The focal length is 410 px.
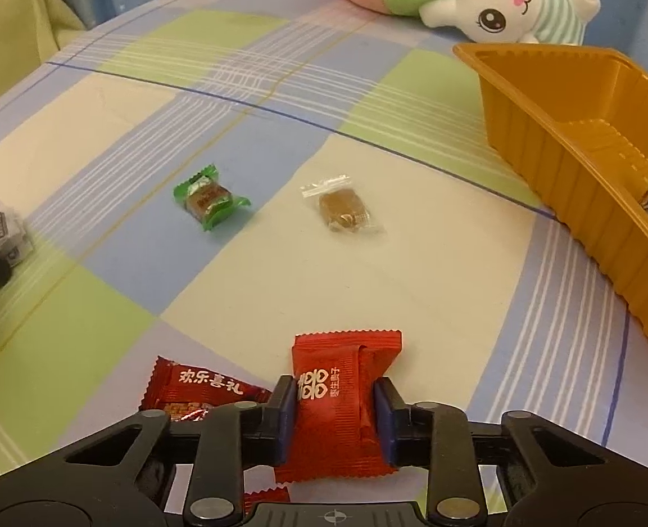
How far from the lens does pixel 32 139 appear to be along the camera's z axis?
0.998 feet

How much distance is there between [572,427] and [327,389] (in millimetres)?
120

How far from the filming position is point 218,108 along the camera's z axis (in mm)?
311

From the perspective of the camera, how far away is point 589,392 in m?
0.171

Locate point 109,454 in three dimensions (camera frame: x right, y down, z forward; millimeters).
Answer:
(-45, 39, 73)

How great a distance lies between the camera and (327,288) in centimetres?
20.9

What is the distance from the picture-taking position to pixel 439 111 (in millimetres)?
308

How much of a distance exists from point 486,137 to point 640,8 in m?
0.478

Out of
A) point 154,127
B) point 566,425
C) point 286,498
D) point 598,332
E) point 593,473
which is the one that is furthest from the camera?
point 154,127

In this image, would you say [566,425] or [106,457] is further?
[566,425]

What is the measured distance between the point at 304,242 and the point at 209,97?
181 mm

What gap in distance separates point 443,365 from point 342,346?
0.181ft

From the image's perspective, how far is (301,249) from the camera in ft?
0.736

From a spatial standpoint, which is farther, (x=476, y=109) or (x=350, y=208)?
(x=476, y=109)

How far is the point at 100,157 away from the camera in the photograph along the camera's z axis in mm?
279

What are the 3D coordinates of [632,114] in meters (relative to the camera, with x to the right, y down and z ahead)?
(0.275, -0.139, 0.288)

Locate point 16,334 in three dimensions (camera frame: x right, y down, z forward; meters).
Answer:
(-0.174, 0.037, 0.189)

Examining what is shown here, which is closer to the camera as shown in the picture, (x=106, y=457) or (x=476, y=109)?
(x=106, y=457)

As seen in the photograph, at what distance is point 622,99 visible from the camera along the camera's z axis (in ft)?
0.964

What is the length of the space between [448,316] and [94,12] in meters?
1.388

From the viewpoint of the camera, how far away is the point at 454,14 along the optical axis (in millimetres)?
382

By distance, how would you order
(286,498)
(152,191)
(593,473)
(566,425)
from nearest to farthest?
(593,473)
(286,498)
(566,425)
(152,191)

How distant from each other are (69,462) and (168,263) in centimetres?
16.3
